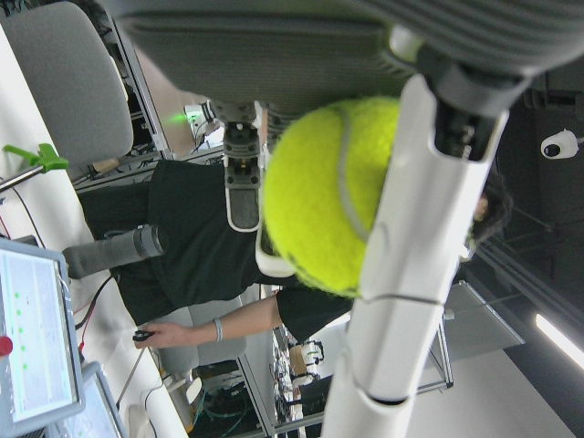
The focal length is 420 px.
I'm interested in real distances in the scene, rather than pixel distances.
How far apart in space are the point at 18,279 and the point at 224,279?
55.9 centimetres

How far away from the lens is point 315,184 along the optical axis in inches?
3.92

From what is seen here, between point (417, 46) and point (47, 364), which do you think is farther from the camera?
point (47, 364)

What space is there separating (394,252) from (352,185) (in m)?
0.020

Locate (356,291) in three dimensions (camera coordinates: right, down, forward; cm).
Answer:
(1.6, 1.9, 11.1)

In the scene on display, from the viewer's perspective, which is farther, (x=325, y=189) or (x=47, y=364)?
(x=47, y=364)

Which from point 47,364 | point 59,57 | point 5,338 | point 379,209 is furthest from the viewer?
point 59,57

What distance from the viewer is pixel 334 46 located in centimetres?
8.2

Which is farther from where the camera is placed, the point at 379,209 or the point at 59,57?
the point at 59,57

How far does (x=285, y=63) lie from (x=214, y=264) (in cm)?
105.0

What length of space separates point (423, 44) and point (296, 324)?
1.130 meters

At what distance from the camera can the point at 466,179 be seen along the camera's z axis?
7.8 centimetres

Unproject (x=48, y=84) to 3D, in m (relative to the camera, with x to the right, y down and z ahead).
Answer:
(-0.584, -0.317, 1.005)

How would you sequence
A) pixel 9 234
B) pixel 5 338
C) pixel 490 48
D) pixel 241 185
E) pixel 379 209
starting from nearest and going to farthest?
pixel 490 48, pixel 379 209, pixel 241 185, pixel 5 338, pixel 9 234

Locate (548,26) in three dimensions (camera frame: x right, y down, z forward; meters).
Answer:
(0.036, -0.027, 0.058)

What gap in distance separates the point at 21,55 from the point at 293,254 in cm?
113.9

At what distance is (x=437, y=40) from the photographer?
6.4 cm

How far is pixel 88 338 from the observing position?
91.3 cm

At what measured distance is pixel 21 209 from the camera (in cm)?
79.8

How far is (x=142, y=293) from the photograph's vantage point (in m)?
1.101

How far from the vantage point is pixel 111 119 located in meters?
1.064

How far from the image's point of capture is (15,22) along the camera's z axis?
37.98 inches
